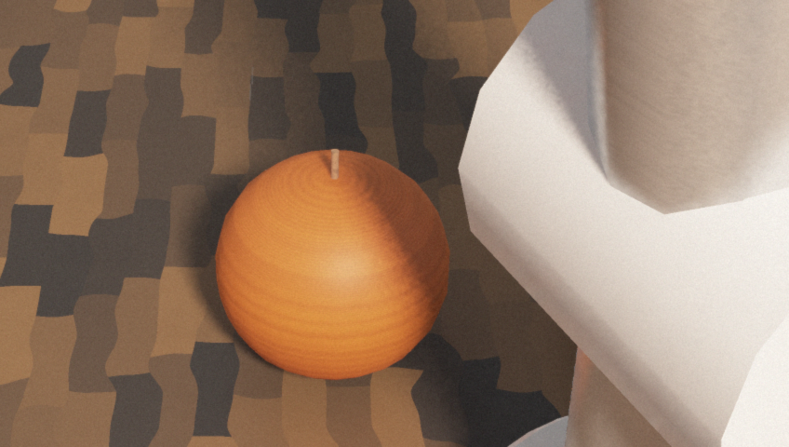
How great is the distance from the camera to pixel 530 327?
615 millimetres

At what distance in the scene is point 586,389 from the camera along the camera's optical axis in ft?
1.429

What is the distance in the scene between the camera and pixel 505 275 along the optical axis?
638 mm

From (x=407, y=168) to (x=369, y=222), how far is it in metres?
0.142

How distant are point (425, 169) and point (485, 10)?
0.128 meters

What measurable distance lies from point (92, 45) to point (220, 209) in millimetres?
132

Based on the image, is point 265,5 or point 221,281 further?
point 265,5

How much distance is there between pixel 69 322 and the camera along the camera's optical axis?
60.9 centimetres

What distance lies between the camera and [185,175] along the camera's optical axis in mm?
680

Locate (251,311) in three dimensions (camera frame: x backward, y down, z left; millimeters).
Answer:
(-556, 28, 45)

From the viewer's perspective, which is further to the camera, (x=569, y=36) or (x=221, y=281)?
(x=221, y=281)

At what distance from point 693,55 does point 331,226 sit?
22.0 centimetres

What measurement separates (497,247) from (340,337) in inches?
4.94

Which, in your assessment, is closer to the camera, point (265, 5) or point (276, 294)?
point (276, 294)

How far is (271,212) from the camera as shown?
0.554 meters

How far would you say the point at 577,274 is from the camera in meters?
0.398

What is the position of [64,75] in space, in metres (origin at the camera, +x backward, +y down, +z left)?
(-0.734, -0.062, 0.139)

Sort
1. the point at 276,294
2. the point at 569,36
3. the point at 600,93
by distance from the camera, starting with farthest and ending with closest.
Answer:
the point at 276,294
the point at 569,36
the point at 600,93

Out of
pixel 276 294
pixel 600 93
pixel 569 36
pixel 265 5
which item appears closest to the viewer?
pixel 600 93

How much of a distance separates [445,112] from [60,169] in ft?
0.520

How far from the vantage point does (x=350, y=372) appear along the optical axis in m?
0.566

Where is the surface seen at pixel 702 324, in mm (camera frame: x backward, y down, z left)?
(-363, 21, -64)

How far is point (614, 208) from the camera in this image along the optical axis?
38.5cm
